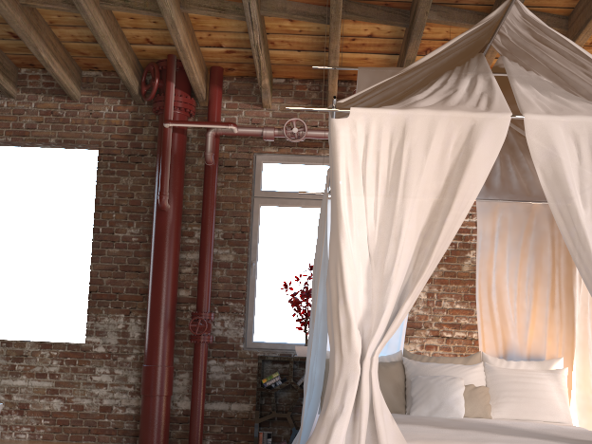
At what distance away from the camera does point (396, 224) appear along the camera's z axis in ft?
13.1

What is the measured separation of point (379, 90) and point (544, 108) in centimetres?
82

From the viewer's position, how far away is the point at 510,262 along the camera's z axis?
619 cm

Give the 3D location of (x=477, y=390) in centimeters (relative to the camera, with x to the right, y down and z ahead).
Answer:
(126, 116, 568)

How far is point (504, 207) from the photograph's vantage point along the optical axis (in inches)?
246

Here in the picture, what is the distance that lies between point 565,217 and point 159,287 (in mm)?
4085

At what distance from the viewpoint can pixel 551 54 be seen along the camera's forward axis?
4.40 meters

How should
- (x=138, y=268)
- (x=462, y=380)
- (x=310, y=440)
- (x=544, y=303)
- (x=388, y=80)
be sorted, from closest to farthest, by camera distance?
1. (x=310, y=440)
2. (x=388, y=80)
3. (x=462, y=380)
4. (x=544, y=303)
5. (x=138, y=268)

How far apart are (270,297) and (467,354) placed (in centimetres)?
184

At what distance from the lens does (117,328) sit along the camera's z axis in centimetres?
749

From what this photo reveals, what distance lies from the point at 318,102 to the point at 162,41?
1516 mm

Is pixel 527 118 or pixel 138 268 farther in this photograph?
pixel 138 268

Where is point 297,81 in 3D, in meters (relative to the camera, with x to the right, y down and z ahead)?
(0.01, -1.28, 7.77)

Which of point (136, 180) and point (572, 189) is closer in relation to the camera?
point (572, 189)

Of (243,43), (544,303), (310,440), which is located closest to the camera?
(310,440)

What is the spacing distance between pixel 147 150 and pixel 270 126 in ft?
3.98

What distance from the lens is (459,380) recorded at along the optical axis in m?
5.68

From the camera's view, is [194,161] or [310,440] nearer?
[310,440]

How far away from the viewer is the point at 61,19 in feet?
22.3

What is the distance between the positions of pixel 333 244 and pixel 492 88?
1.18m

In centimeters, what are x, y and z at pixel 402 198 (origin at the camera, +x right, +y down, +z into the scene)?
(51, -11, 401)

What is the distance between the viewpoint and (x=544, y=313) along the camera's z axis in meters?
6.14

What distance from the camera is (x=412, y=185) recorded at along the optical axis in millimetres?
4009
